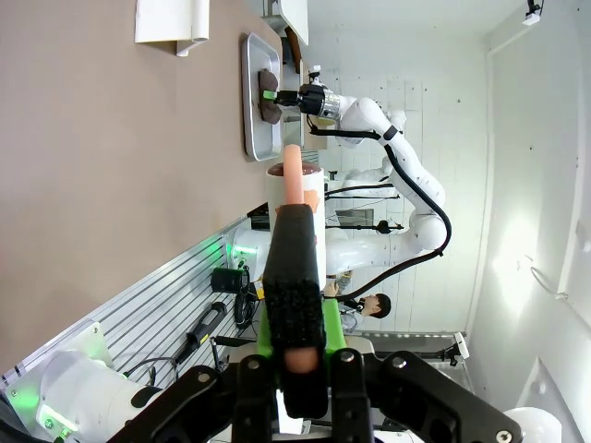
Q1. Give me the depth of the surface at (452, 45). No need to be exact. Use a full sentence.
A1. Measured from the camera, the surface at (452, 45) is 310 cm away.

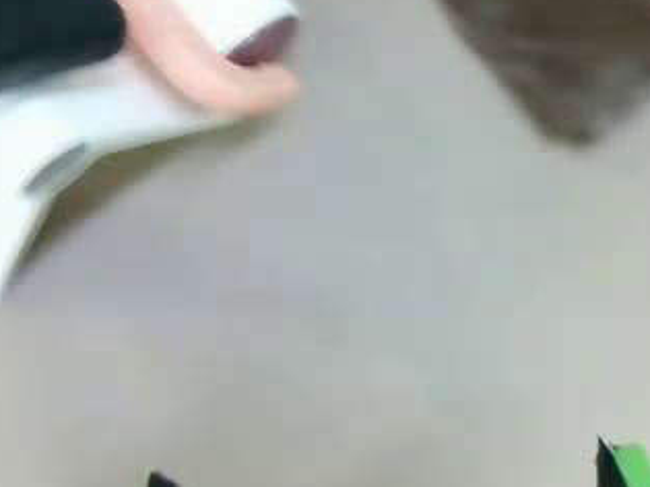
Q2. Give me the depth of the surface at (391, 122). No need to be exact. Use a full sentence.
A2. Measured from the camera, the surface at (391, 122) is 29 cm away.

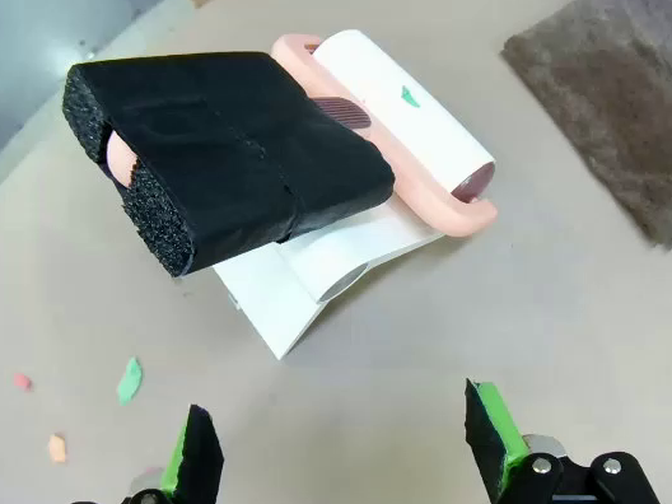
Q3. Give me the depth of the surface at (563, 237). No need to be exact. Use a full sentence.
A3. Measured from the camera, the surface at (563, 237) is 24 cm away.

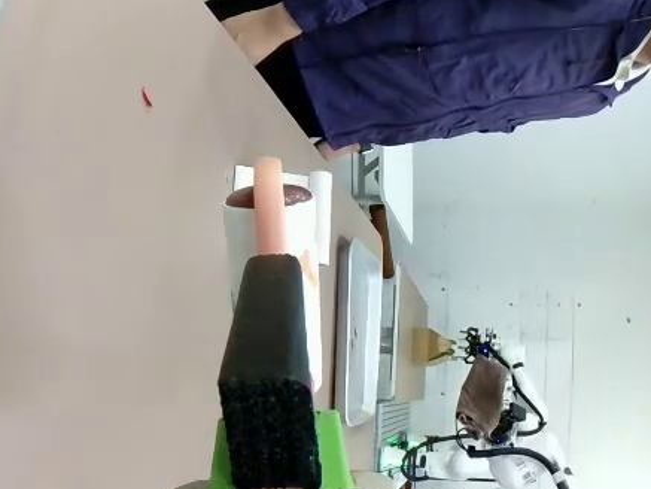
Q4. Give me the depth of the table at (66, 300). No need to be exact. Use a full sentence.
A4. Measured from the camera, the table at (66, 300) is 33 cm away.

